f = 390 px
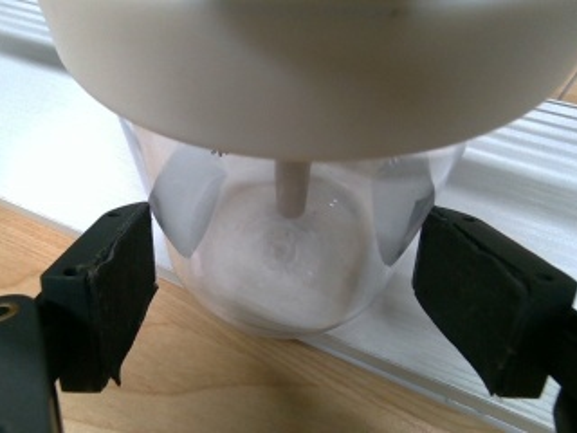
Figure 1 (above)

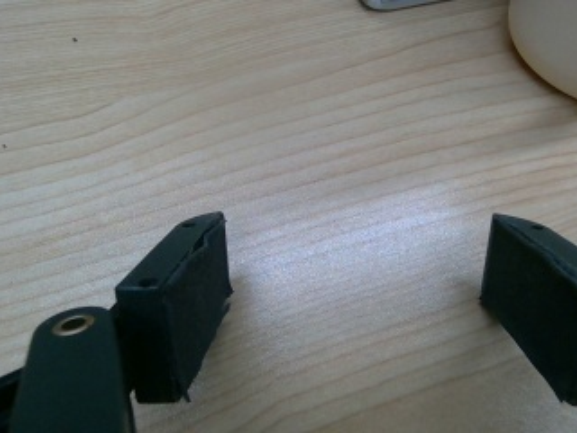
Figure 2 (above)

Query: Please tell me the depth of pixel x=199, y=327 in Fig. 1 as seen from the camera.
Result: ~13.7 cm
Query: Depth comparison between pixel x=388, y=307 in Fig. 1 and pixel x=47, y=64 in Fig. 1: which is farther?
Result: Pixel x=47, y=64 in Fig. 1
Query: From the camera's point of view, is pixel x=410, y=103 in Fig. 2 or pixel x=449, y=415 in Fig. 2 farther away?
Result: Pixel x=410, y=103 in Fig. 2
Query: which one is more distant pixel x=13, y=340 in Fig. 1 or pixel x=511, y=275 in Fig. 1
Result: Pixel x=511, y=275 in Fig. 1
